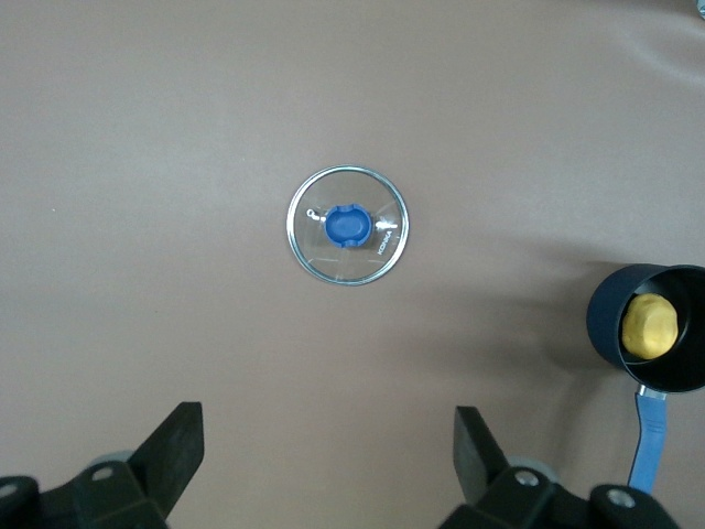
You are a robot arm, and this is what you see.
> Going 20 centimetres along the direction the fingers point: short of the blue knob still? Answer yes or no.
Yes.
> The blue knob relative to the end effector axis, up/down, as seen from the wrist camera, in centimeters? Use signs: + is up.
8.7
